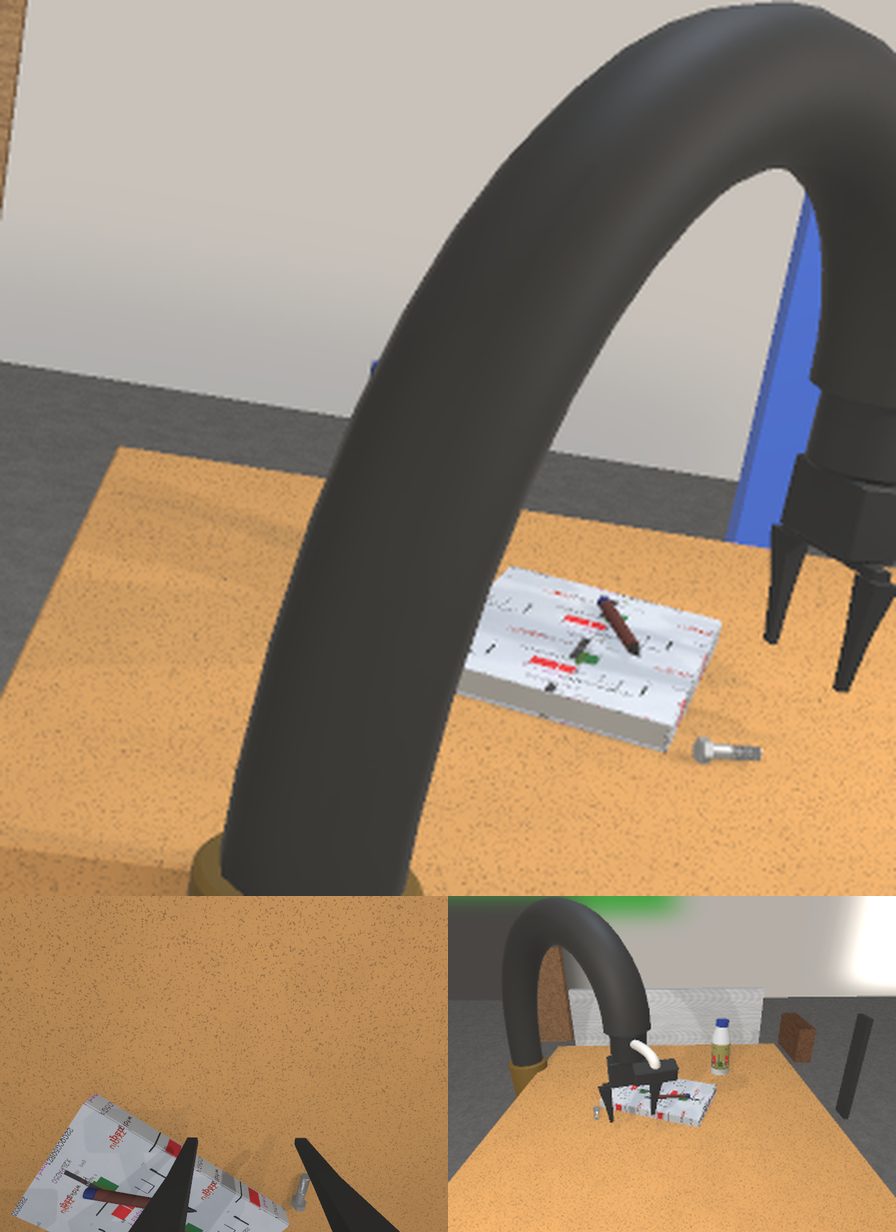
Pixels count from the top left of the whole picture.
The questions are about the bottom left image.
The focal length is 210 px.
Camera-to-book seen at (134, 1169) range in centimetres?
Roughly 17.2 centimetres

Camera-to-pixel (414, 1169) range in centimetres?
Roughly 19.5 centimetres

Camera-to-pixel (206, 1195) range in centimetres?
Roughly 18.2 centimetres

Camera-to-pen seen at (119, 1198) range in centimetres?
Roughly 17.3 centimetres

Camera-to-pixel (108, 990) range in centimetres?
Roughly 14.3 centimetres

Camera-to-bolt seen at (300, 1193) range in centimetres?
Roughly 19.1 centimetres

When you look at this picture and think about how far things are from the camera, which would you say is nearer, pixel (312, 990) or pixel (431, 1111)?
Pixel (312, 990)

